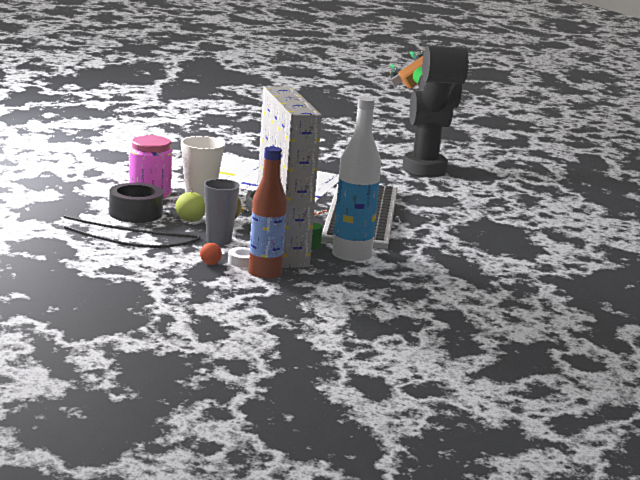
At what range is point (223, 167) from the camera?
2761mm

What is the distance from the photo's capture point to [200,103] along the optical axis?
3.277 m

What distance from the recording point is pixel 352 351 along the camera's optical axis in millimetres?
1919

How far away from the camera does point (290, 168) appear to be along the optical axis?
2155mm

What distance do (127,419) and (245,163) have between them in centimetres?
121.5

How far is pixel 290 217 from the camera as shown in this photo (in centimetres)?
218.9

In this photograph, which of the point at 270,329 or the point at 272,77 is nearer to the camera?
the point at 270,329

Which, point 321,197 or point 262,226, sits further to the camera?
point 321,197

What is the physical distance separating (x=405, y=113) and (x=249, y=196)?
0.953 m

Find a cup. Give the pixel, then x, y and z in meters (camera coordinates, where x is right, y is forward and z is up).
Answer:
(220, 209), at (-0.185, 2.273, 0.057)

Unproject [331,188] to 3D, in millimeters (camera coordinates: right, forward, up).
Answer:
(25, 2679, 113)

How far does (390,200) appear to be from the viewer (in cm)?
257.9

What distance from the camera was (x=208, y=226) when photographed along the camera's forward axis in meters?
2.298

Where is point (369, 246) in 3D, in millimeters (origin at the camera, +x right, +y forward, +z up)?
(92, 2287, -12)

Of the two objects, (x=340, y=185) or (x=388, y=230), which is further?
(x=388, y=230)

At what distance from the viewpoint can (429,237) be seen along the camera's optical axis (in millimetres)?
2435

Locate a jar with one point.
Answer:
[151,161]

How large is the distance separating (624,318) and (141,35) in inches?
93.05

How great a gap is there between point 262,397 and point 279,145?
59.6 centimetres
